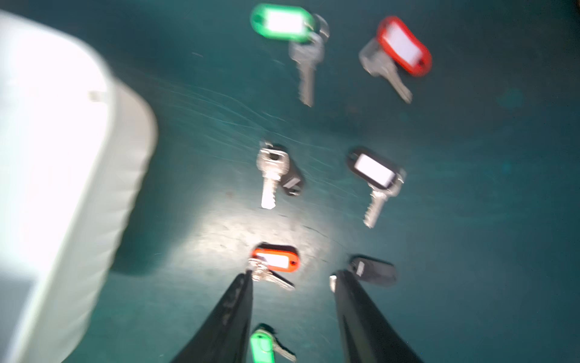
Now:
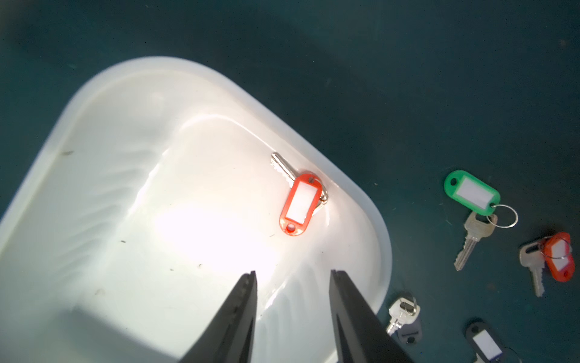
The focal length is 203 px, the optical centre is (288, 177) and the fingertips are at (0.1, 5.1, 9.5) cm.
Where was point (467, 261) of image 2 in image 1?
[315, 93]
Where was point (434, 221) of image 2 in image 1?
[263, 66]
